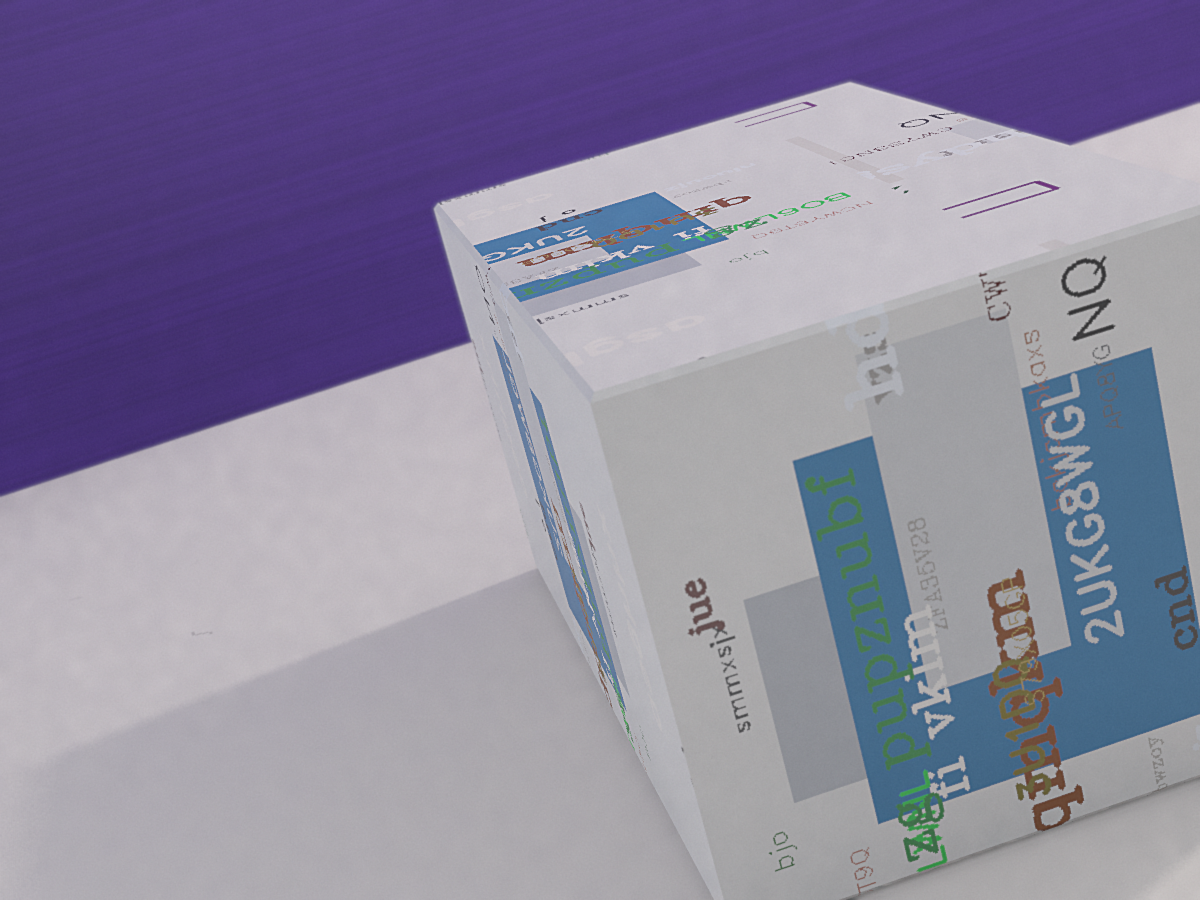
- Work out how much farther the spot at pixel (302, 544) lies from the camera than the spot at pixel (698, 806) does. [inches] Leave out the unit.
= 6.5
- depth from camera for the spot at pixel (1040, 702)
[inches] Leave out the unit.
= 8.4
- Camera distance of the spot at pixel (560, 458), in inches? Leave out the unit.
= 9.4
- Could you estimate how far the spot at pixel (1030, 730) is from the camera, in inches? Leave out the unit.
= 8.5
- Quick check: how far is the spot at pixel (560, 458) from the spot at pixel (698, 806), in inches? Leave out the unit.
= 2.0
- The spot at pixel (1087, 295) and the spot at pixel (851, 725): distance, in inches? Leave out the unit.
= 2.0
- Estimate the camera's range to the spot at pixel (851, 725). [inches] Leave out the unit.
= 8.3
